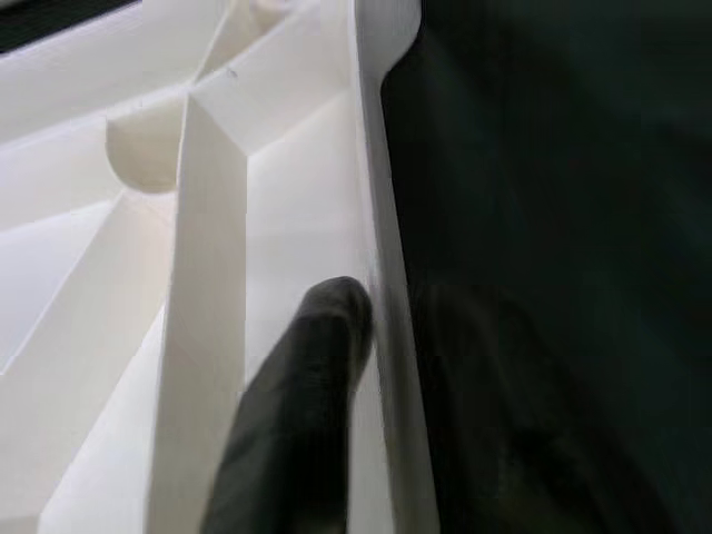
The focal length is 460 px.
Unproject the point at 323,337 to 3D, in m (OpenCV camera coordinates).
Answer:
(-0.006, 0.011, 0.074)

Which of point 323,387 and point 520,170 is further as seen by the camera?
point 520,170

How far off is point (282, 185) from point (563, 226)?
9.9 centimetres

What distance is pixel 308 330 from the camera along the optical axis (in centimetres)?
7.4

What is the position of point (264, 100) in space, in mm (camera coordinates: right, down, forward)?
(-36, -63, 170)

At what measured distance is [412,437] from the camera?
0.276 ft

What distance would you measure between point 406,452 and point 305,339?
0.101 feet

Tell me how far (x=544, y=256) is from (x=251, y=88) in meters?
0.119

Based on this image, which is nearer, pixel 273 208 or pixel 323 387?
pixel 323 387

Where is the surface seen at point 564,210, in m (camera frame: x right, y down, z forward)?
(0.059, -0.016, 0.129)

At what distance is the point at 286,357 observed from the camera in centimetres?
6.7

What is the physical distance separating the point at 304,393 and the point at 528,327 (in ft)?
0.124

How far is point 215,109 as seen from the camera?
6.63 inches

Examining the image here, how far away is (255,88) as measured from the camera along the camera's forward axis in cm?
16.7

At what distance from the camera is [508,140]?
14.6cm

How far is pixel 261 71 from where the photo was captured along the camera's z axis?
165mm

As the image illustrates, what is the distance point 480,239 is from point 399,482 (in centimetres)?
7.6

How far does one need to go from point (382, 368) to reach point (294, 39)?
0.417 feet

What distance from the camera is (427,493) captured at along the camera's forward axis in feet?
0.267

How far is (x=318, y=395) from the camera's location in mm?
63

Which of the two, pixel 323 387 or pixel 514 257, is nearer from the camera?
pixel 323 387
